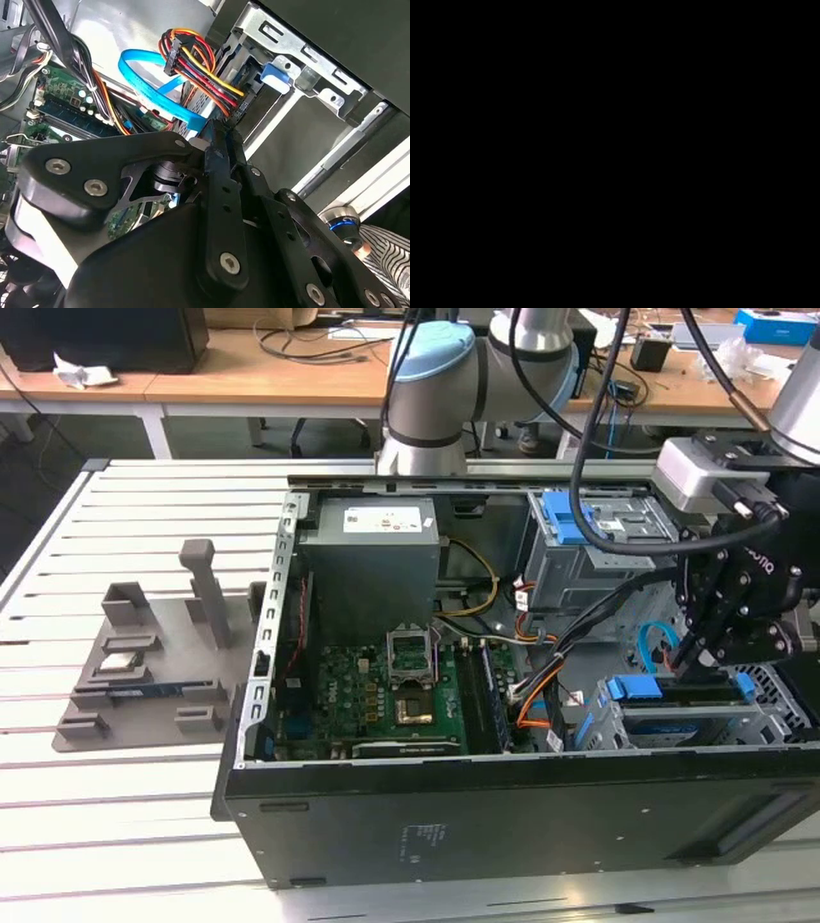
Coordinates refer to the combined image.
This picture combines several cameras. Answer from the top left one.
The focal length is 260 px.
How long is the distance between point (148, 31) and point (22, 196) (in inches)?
9.75

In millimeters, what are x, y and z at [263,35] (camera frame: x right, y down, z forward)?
(28, -56, 120)

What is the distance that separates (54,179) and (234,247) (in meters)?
0.051

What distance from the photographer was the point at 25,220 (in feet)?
0.230

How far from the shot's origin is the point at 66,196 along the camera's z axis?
2.54 inches

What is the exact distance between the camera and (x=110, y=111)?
0.243m

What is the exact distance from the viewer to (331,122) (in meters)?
0.186

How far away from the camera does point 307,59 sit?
126mm

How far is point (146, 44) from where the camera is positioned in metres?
0.278

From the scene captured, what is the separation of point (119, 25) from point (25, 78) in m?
0.118

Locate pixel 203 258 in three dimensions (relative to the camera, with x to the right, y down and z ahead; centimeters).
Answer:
(0.0, 2.6, 6.3)

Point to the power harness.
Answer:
(199,60)

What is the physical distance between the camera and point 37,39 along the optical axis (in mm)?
225

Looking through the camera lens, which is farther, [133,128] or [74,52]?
[133,128]

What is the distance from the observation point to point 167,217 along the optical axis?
0.253 ft

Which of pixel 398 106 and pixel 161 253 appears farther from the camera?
pixel 398 106

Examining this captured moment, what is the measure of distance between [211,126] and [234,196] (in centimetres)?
6.2

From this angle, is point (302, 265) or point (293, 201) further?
point (293, 201)
